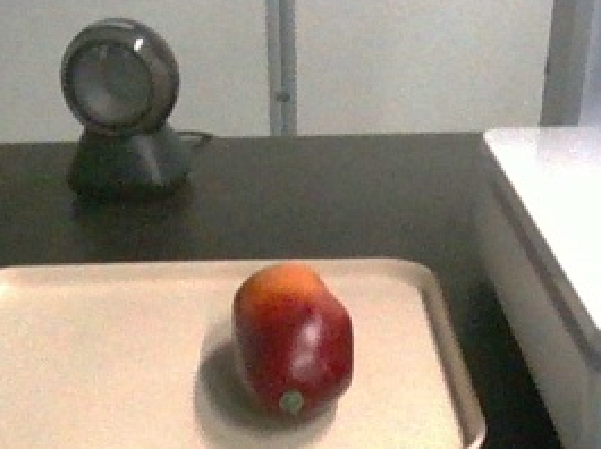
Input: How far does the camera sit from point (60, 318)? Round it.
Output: Around 56 cm.
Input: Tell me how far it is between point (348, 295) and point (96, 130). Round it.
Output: They're about 29 cm apart.
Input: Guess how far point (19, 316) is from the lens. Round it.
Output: Around 56 cm.
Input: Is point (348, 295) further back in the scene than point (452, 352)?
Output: Yes
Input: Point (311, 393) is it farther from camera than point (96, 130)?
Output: No
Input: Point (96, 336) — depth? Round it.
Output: Roughly 54 cm.
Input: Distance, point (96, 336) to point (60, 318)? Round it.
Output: About 4 cm apart.
